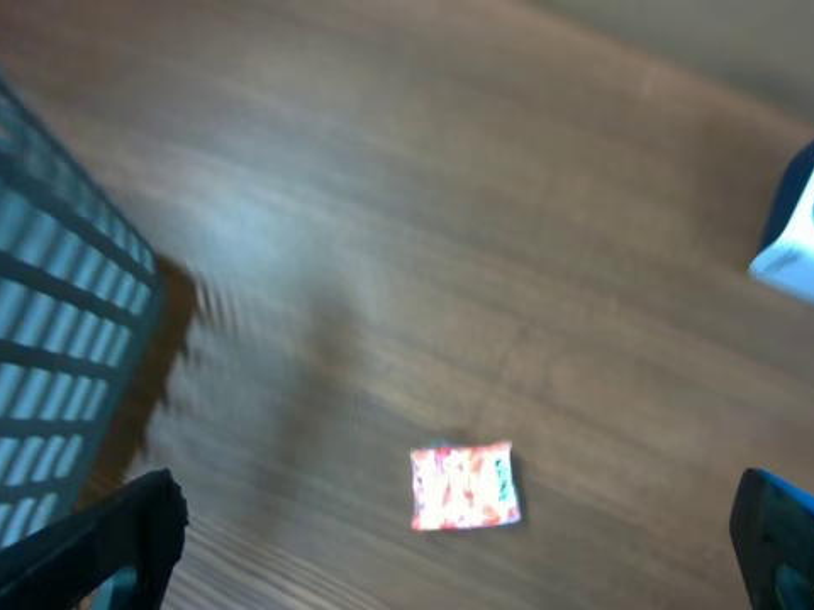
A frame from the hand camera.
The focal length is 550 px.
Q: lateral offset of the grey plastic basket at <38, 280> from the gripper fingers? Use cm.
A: left by 20.3
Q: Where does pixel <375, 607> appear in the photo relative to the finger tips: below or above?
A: below
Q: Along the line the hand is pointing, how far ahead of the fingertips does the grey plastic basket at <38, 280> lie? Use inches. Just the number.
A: 6.7
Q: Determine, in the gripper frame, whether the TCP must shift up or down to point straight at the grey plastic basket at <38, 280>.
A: down
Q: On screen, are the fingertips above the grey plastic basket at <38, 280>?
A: no
